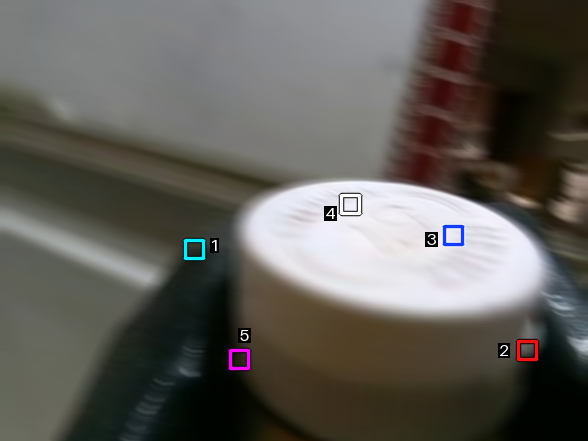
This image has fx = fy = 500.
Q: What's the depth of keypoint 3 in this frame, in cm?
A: 6.6 centimeters
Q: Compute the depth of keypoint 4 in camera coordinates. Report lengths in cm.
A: 7.1 centimeters
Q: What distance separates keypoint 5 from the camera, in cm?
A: 6.5 centimeters
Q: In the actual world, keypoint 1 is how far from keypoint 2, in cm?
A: 4.7 centimeters
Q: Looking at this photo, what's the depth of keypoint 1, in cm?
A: 7.4 centimeters
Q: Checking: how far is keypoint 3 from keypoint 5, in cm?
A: 3.2 centimeters
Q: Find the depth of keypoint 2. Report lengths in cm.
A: 6.0 centimeters
